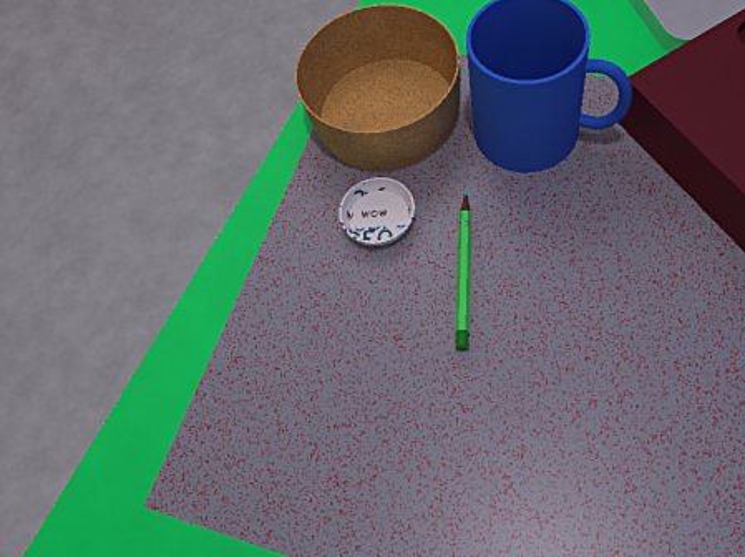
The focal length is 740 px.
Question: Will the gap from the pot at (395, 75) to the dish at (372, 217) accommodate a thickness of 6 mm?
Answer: Yes.

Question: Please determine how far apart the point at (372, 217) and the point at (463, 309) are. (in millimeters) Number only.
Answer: 113

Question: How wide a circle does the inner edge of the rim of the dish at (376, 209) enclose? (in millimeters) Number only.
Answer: 57

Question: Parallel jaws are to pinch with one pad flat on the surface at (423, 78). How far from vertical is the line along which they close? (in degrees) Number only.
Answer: 0

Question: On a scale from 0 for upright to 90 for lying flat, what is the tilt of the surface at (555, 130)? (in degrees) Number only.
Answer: 0

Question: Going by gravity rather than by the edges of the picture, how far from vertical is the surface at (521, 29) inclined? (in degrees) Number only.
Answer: 0

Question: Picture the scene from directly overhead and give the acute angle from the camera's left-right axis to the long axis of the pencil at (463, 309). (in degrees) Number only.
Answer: 85

